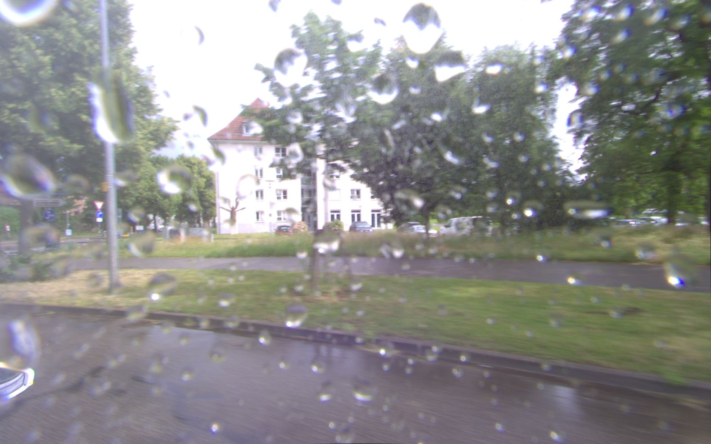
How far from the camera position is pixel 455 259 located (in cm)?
1256

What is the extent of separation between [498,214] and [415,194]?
7.70m

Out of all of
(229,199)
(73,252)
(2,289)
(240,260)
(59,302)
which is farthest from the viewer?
(229,199)

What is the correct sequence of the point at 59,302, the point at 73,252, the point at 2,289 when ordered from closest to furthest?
the point at 59,302, the point at 2,289, the point at 73,252

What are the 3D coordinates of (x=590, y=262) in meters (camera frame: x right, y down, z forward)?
(7.07, 0.97, 10.97)

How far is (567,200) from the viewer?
851 inches

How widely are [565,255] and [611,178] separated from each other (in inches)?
491

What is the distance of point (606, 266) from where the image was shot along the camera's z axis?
33.4 feet

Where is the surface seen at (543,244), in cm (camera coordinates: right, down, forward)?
(705, 57, 1367)

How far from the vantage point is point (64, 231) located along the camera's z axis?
59.5 metres

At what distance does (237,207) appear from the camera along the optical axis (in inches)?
1737

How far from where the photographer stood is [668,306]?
5.88 metres

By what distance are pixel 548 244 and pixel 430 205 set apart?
5390mm

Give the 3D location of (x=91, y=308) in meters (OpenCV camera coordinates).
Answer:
(-4.84, 1.40, 6.65)

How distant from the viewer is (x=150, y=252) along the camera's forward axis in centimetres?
1757

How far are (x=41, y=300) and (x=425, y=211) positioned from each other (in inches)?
559

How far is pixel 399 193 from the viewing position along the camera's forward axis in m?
15.5

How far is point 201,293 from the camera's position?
7.77m

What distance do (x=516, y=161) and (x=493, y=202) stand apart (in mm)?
2980

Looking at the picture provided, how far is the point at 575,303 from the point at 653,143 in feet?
50.8

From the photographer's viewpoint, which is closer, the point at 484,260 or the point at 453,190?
the point at 484,260

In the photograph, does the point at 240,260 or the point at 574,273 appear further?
the point at 240,260

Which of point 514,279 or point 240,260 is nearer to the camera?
point 514,279
